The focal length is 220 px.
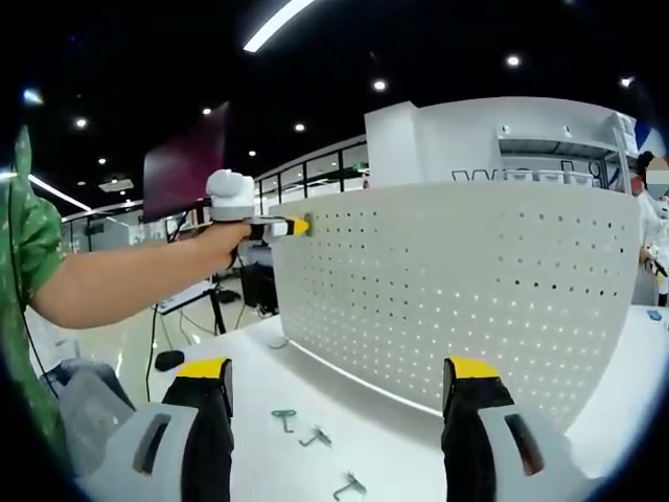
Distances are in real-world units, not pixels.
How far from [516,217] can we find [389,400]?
1.201 ft

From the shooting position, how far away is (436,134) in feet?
7.46

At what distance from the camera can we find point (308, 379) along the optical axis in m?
0.43

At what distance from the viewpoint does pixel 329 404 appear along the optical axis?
0.35 m

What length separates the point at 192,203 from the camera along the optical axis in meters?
0.64

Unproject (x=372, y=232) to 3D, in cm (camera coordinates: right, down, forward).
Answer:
(5.2, -3.9, 32.8)

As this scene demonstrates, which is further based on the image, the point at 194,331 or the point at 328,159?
the point at 328,159

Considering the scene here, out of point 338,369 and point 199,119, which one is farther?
point 199,119

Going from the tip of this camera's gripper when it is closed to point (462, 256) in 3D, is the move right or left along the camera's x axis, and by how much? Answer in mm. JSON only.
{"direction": "right", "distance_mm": 140}

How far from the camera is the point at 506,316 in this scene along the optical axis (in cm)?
20.6

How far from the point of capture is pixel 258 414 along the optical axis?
31.4 centimetres

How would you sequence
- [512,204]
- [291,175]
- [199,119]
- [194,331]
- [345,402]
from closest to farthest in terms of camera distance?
1. [512,204]
2. [345,402]
3. [199,119]
4. [194,331]
5. [291,175]

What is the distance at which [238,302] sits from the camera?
3020mm

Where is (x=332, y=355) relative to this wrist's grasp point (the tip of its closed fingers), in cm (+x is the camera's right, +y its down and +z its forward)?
(-2.3, 15.6, 32.7)

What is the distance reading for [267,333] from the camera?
0.63 metres

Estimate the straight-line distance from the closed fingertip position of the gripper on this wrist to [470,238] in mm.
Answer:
194

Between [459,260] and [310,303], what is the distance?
1.060 feet

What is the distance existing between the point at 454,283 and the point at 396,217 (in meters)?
0.12

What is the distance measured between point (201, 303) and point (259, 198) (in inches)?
122.29

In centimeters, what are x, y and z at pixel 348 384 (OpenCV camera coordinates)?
(2.1, 25.8, 40.3)

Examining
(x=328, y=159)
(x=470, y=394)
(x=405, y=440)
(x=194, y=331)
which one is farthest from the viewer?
(x=328, y=159)

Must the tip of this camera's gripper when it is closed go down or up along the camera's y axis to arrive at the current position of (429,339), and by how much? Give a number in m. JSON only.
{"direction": "down", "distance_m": 0.062}

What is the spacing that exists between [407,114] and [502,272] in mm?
2781

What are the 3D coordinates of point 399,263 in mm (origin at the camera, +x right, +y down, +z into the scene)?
(87, 6, 304)

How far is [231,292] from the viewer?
3284 mm

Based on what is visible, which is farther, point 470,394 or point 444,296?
point 444,296

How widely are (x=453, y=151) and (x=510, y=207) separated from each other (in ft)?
8.71
